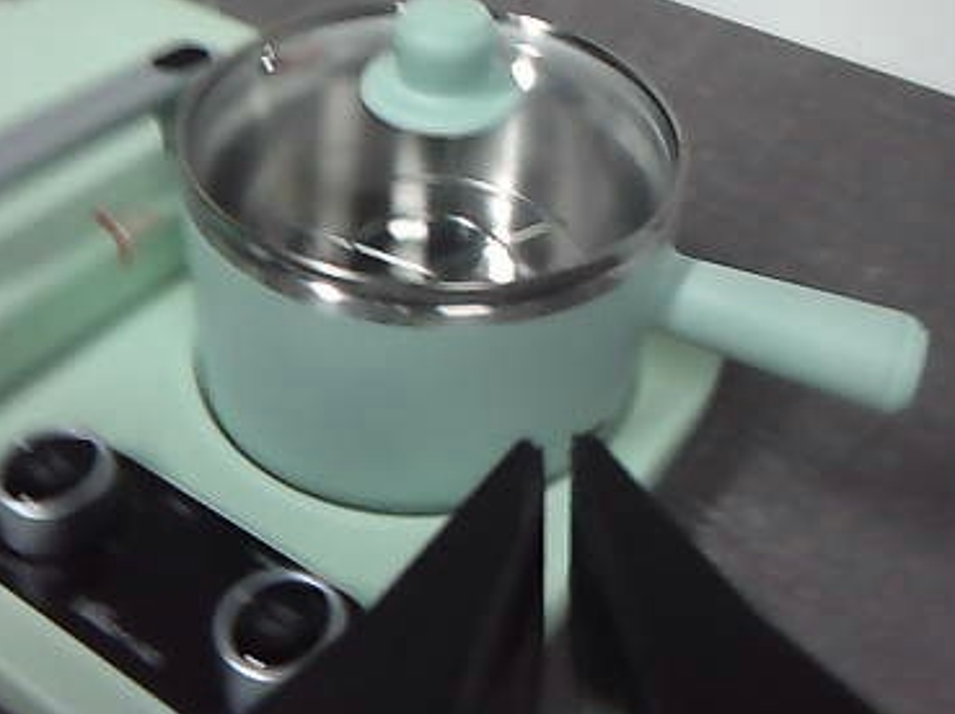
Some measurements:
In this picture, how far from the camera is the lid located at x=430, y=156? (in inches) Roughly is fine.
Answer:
16 in
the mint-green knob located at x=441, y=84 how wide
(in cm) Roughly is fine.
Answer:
4 cm
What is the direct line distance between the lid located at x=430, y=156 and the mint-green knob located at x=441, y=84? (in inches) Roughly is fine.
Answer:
3 in
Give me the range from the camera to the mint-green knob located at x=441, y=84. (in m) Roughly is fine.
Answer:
0.34 m
